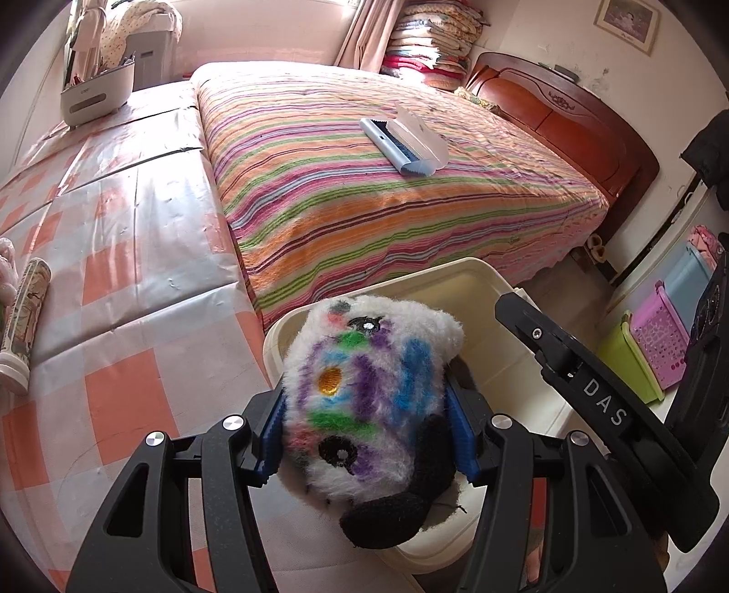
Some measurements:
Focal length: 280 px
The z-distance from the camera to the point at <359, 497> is 6.8 centimetres.
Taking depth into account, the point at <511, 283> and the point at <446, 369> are 81.7 centimetres apart.
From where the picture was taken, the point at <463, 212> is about 35.7 centimetres away.
